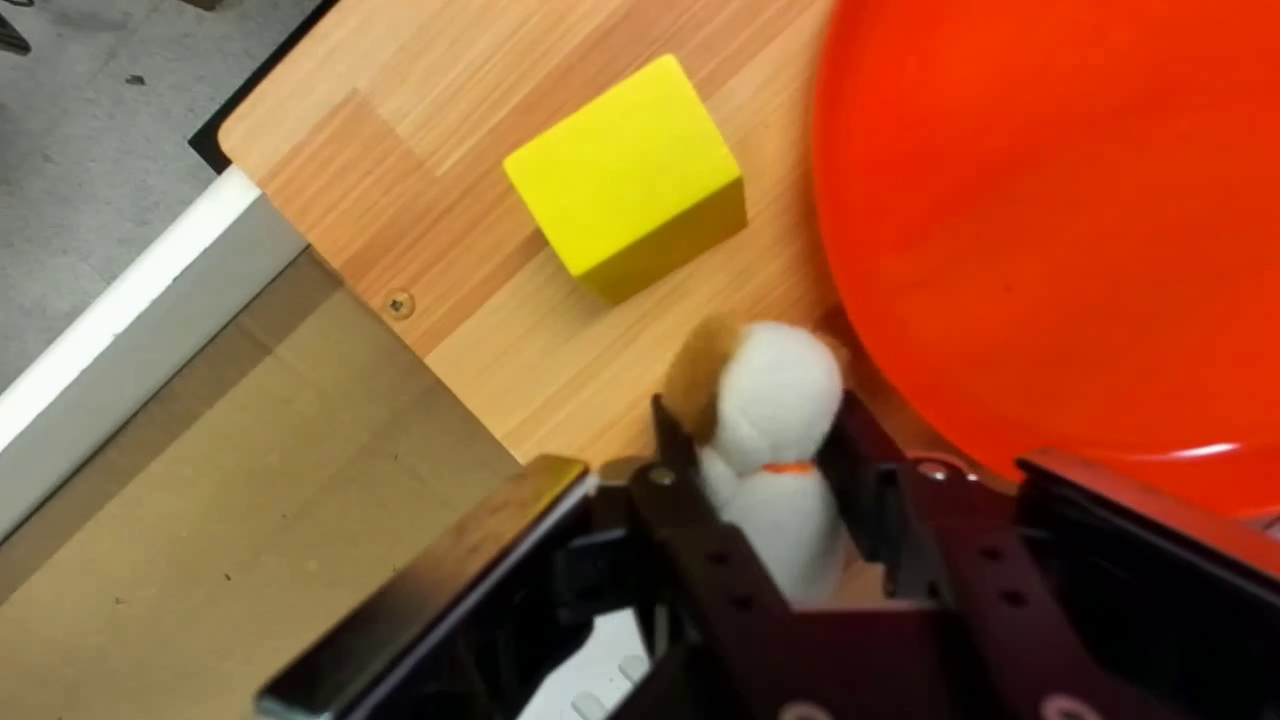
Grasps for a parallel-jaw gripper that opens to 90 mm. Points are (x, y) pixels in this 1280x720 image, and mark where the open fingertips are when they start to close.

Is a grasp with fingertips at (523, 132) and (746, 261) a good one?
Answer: Yes

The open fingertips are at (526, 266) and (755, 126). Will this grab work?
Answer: Yes

